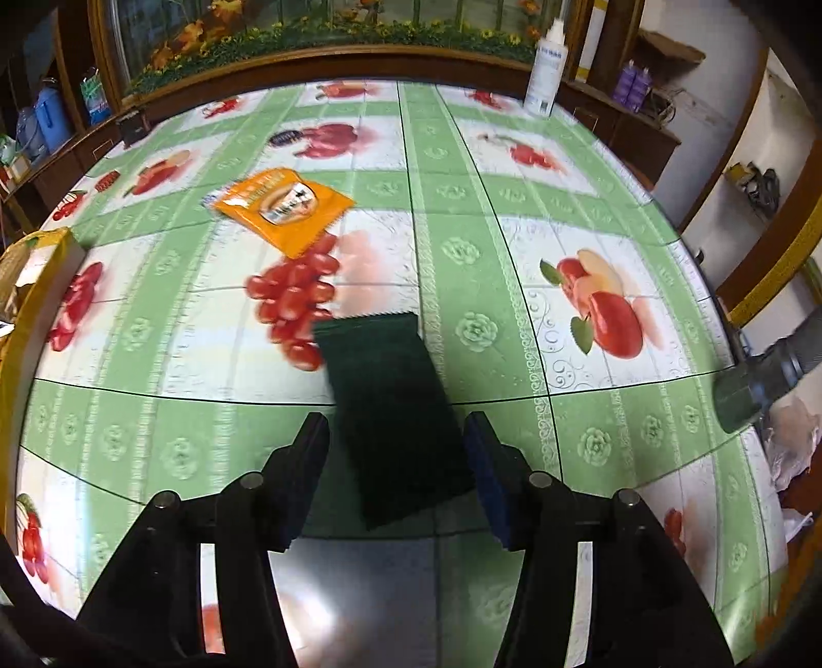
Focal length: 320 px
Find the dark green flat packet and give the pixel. (393, 416)
